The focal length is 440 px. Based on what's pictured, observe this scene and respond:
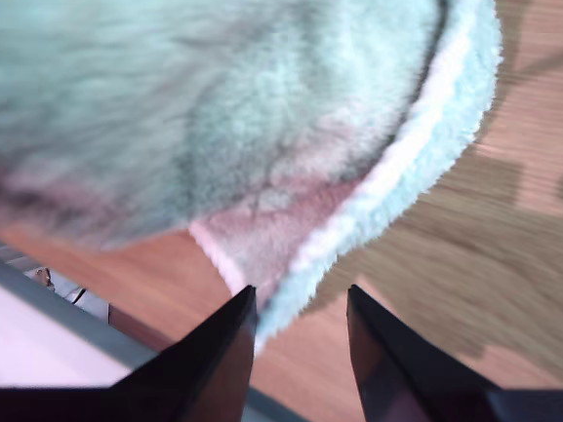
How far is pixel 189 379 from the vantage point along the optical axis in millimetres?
81

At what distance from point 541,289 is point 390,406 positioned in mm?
70

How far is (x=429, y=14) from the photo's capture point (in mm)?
135

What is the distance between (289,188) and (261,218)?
0.71 inches

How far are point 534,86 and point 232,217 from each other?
0.115 metres

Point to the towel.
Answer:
(221, 97)

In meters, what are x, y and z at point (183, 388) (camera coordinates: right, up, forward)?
(-0.017, -0.031, 0.077)

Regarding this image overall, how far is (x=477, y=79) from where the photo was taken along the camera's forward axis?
0.423ft

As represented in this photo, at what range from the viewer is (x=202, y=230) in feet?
0.624

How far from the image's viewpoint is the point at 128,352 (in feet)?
0.843

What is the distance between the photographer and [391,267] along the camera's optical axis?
155 mm

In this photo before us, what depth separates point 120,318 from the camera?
25.3 cm

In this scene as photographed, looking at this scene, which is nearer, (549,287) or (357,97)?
(549,287)

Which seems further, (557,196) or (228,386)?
(557,196)

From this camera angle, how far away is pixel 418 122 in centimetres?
13.8

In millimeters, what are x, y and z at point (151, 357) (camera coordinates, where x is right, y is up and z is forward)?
(-73, -82, 252)

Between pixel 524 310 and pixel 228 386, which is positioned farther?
pixel 524 310

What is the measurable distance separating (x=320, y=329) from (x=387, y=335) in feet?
0.264
